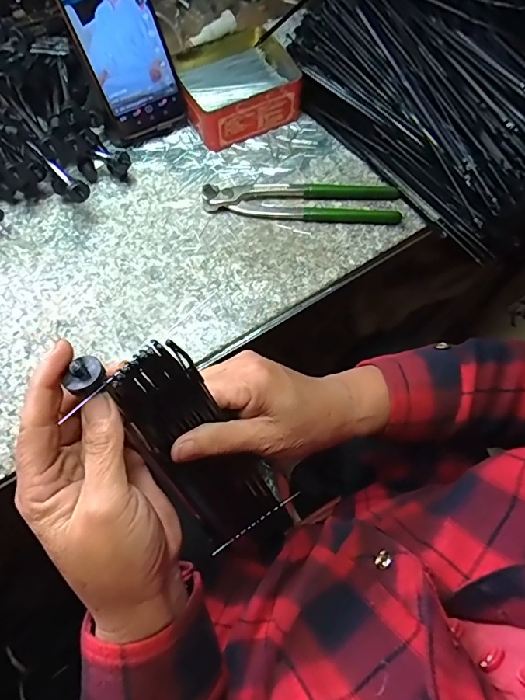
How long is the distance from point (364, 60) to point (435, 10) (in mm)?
89

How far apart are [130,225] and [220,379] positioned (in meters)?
0.253

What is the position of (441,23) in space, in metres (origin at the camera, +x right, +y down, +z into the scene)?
(0.187, -0.341, 0.456)

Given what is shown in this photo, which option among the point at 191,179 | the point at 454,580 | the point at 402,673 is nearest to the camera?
the point at 402,673

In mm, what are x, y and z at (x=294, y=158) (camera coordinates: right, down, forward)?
(36, -212, 489)

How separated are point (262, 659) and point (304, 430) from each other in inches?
10.43

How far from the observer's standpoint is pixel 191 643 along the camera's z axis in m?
0.252

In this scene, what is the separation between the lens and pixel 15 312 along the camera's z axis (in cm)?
41.2

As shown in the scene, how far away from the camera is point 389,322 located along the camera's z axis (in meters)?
0.862

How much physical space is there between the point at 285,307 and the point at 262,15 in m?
0.495

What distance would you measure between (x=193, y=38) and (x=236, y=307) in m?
0.415

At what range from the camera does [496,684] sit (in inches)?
7.33

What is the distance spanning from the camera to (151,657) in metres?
0.228

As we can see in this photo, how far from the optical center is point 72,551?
20.8 centimetres

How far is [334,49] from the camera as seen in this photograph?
1.543 feet

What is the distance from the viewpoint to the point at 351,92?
469mm

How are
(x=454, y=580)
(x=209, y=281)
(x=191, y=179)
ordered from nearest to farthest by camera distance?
1. (x=454, y=580)
2. (x=209, y=281)
3. (x=191, y=179)

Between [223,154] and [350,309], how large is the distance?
18.47 inches

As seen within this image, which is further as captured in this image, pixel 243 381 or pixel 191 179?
pixel 191 179

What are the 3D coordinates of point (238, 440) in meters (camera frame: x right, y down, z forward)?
(-0.014, 0.055, 0.273)

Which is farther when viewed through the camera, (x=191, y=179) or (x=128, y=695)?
(x=191, y=179)

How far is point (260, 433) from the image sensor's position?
0.277 metres

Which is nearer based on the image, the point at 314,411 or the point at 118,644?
the point at 118,644
